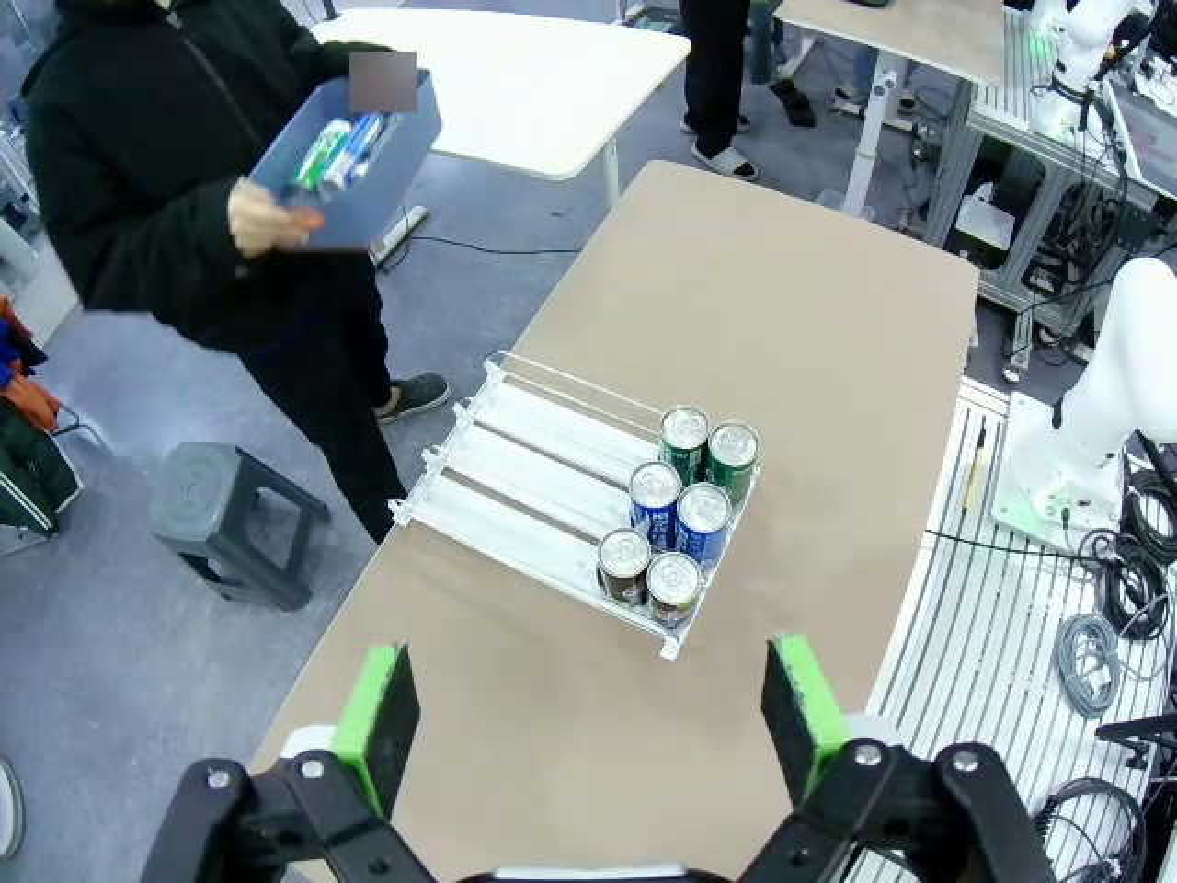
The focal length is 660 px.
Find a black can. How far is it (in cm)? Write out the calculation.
Position in the image: (622, 552)
Edges: (598, 567), (646, 567)
Size in pixels = 646 - 598 = 48 px
True size ~ 4.6 cm
Distance = focal length * true size / size in pixels = 660 * 4.6 / 48 = 63.2 cm
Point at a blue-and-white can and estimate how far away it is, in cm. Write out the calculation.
Position in the image: (655, 486)
Edges: (631, 502), (675, 507)
Size in pixels = sqrt((675 - 631)**2 + (507 - 502)**2) = 44 px
True size ~ 4.3 cm
Distance = focal length * true size / size in pixels = 660 * 4.3 / 44 = 64.5 cm
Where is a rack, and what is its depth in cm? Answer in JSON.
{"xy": [525, 482], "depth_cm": 80.3}
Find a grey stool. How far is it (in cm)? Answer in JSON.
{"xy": [203, 504], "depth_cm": 137.2}
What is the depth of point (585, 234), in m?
2.267
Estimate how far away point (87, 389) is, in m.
2.164
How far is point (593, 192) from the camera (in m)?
2.373
